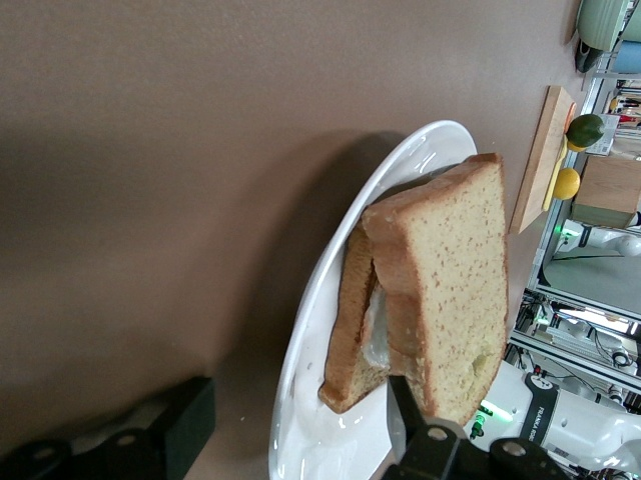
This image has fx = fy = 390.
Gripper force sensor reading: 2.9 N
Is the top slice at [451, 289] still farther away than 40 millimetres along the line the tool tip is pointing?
no
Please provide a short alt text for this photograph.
Two slices of bread rest on a white plate between the dark jaws of a gripper, with robotic equipment in the background.
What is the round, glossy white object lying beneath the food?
A white plate
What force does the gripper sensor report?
2.9 N
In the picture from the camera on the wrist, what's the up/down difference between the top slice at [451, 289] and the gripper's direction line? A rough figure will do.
up 38 millimetres
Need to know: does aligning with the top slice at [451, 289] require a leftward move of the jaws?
no
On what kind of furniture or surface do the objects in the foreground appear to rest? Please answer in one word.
Table
